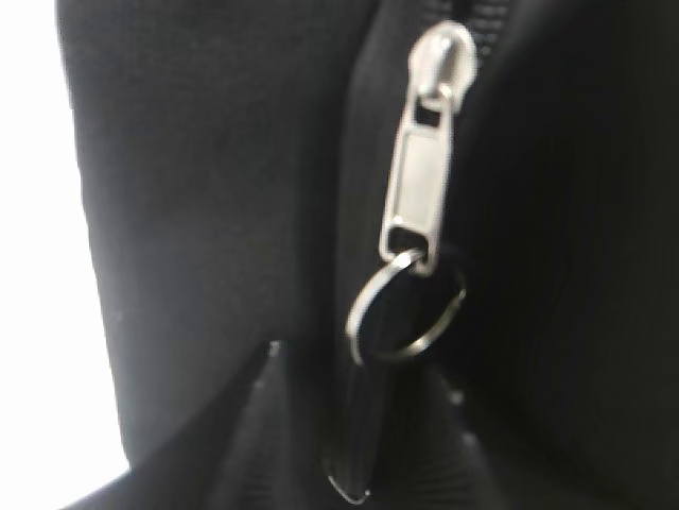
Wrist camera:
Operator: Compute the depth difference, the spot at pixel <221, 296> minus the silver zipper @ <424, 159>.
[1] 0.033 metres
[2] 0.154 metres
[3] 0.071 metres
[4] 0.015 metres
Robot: 1
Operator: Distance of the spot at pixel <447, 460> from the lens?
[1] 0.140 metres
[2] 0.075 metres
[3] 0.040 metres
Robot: 2
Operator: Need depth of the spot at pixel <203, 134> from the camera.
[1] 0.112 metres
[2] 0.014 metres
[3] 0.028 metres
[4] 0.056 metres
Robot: 1
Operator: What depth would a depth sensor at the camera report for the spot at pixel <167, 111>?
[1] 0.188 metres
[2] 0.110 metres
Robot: 2
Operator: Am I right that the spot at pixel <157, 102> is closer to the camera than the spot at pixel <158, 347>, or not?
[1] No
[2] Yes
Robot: 2
